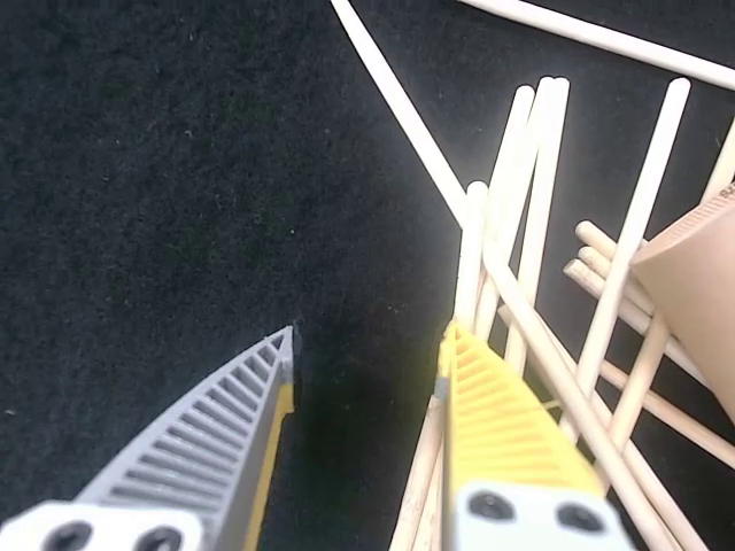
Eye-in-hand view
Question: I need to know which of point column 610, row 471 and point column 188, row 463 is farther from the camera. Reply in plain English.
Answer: The farther one is point column 610, row 471.

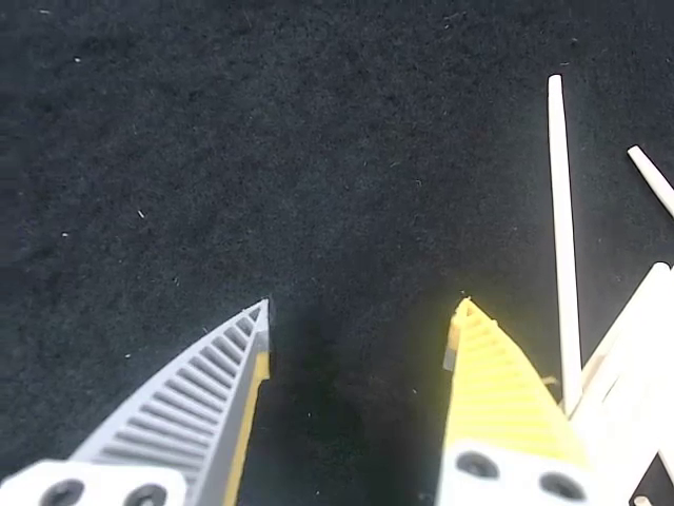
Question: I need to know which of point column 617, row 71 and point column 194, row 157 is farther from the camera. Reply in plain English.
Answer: The farther one is point column 617, row 71.

